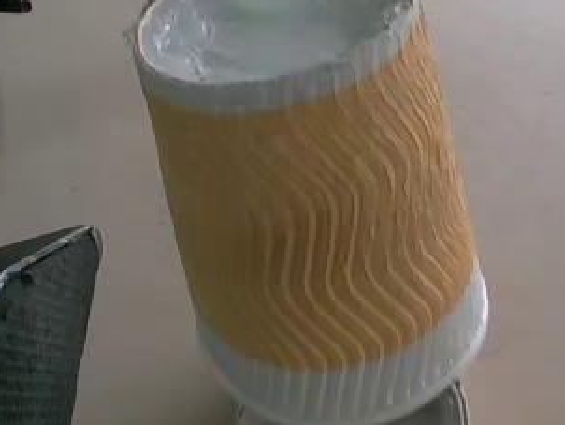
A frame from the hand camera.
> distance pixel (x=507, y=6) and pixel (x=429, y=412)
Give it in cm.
approx. 32 cm
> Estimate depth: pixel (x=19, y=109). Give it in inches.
approx. 17 in
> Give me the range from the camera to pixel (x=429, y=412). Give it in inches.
approx. 6 in
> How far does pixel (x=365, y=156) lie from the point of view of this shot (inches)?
approx. 5 in
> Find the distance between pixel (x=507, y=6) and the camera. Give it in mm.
approx. 421 mm
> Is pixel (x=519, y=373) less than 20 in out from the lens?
yes
